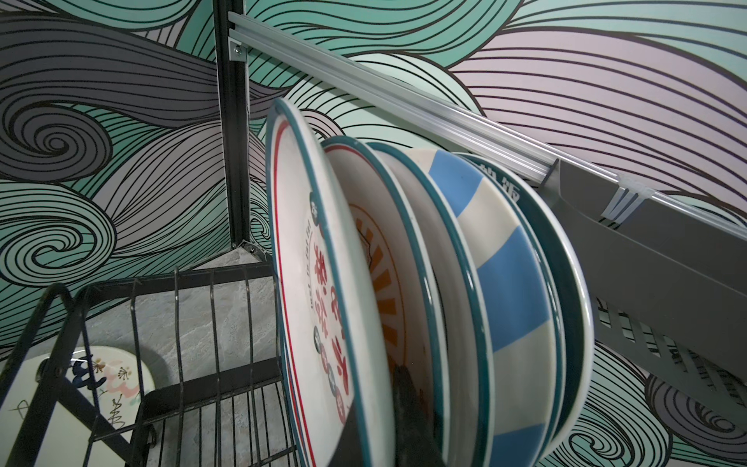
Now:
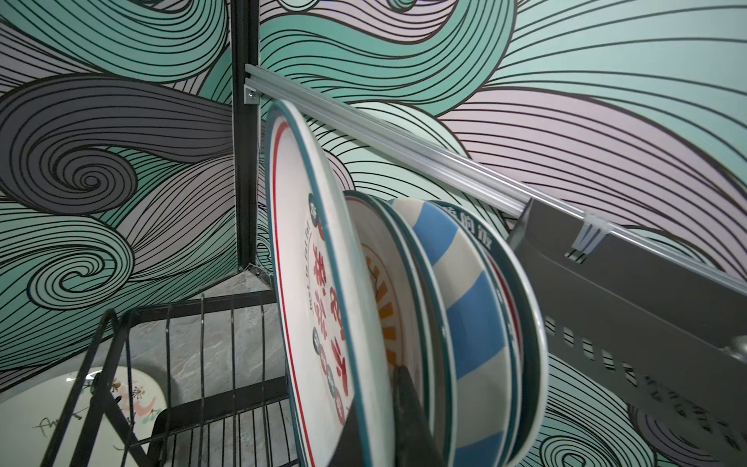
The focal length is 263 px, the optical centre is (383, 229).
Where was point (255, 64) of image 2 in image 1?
[240, 13]
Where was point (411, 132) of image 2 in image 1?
[418, 88]
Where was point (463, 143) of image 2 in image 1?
[478, 99]
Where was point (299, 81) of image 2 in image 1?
[291, 31]
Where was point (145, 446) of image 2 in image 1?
on the gripper
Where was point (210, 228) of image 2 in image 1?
[199, 202]
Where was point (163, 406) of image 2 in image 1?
[151, 388]
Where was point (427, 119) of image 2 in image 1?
[436, 72]
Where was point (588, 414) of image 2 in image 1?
[600, 395]
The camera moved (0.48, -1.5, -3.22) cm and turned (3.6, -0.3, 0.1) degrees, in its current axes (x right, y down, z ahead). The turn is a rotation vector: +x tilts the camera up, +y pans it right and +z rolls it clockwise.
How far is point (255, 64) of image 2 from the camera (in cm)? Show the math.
In image 1: (240, 13)
Lens distortion: small, but non-square pixels can throw off triangulation
Depth by eye ≈ 44.4 cm
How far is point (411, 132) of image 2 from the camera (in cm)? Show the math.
In image 1: (418, 88)
Lens distortion: small, but non-square pixels can throw off triangulation
Depth by eye ≈ 35.7 cm
